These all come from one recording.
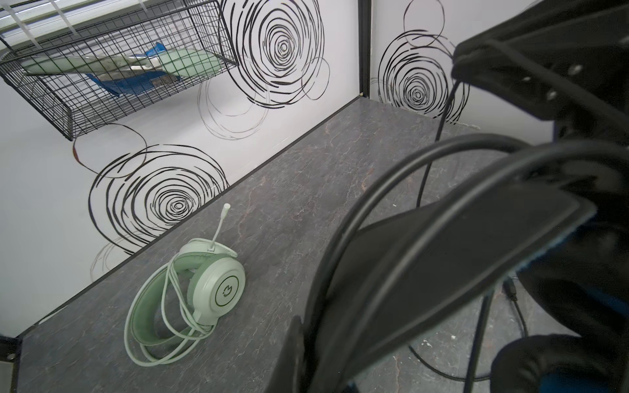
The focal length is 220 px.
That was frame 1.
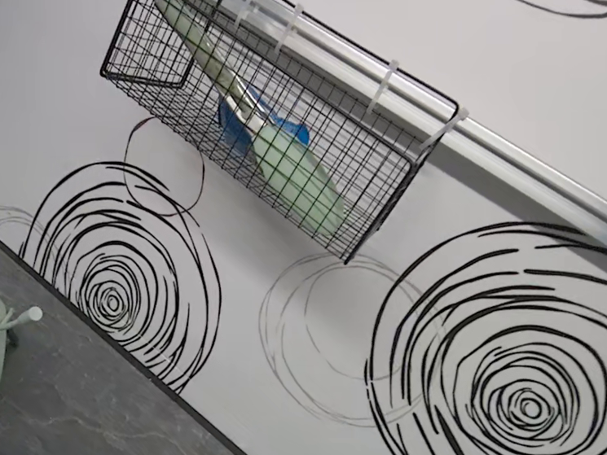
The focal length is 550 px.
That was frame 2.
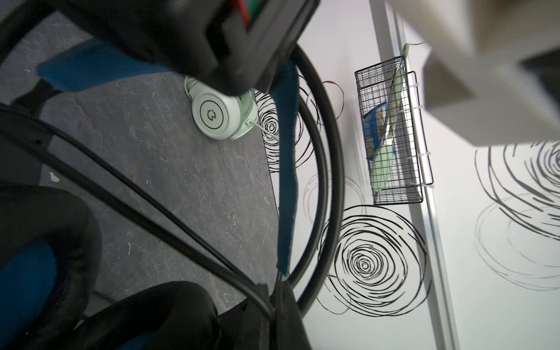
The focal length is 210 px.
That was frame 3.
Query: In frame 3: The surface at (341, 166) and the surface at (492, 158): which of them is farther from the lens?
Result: the surface at (492, 158)
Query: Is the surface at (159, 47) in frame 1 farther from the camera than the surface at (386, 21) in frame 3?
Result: no
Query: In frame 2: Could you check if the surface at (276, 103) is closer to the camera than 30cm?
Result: no
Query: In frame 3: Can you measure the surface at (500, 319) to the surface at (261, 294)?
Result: approximately 75.6cm
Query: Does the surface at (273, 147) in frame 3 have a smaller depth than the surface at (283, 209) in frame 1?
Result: no
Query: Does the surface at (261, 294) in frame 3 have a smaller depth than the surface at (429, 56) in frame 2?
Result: yes
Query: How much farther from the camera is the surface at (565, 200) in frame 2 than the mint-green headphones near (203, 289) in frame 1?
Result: 17.3cm
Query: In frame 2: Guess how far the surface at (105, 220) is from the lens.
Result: approximately 70.9cm
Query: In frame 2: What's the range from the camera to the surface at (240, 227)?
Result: approximately 66.2cm
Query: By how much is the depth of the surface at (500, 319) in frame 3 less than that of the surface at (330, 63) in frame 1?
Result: 20.0cm
